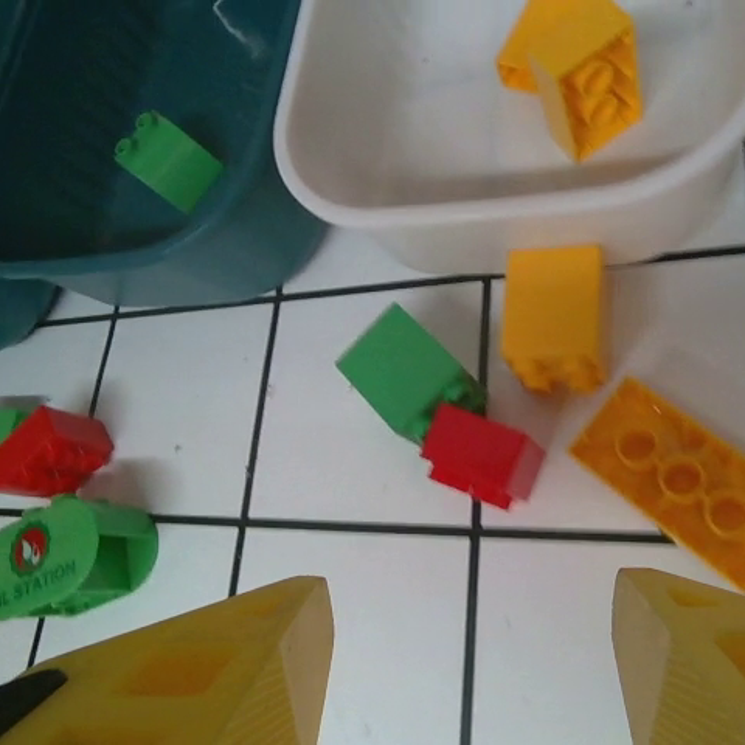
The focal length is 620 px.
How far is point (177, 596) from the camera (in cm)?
25.0
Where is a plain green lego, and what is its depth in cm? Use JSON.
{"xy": [396, 365], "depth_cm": 21.2}
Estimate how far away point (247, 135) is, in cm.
31.5
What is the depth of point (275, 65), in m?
0.227
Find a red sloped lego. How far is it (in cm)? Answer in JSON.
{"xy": [55, 450], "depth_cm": 26.2}
